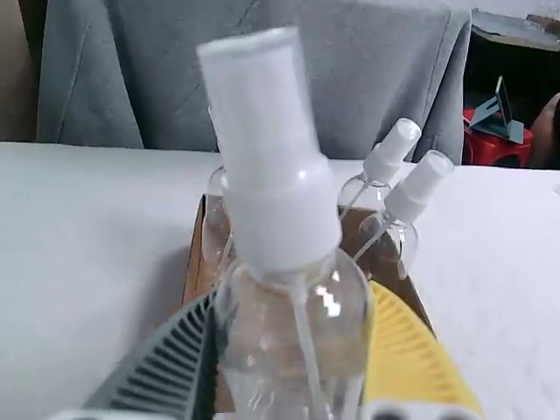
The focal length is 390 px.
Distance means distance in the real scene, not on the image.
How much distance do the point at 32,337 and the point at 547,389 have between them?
0.369 metres

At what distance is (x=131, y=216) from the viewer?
1.241ft

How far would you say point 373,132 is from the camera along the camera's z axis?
20.88 inches

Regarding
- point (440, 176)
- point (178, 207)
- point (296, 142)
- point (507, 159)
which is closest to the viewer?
point (296, 142)

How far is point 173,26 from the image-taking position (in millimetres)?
390

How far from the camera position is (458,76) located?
0.520 m

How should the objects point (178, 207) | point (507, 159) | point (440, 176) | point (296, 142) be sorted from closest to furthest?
point (296, 142), point (440, 176), point (178, 207), point (507, 159)

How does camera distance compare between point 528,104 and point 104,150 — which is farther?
point 528,104

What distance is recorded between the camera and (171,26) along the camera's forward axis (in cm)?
39.0

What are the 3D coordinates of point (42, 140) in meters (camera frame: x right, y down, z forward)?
(-0.287, -0.084, 0.476)

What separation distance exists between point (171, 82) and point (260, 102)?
0.356 meters

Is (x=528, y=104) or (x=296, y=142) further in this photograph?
(x=528, y=104)

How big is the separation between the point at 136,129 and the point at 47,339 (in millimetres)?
270

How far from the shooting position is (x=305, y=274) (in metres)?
0.130

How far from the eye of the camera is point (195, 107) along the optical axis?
0.453 metres

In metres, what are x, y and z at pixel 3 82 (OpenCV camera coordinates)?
(-0.574, -0.265, 0.815)

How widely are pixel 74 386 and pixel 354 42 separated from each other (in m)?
0.411

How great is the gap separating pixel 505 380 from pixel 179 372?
0.272 m

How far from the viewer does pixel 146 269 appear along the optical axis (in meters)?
0.330

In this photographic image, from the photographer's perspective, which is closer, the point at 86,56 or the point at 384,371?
the point at 384,371

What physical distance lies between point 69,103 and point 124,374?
40.6 cm

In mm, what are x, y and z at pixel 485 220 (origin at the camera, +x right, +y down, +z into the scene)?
(235, 12, 456)

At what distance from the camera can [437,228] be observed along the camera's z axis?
0.432 meters
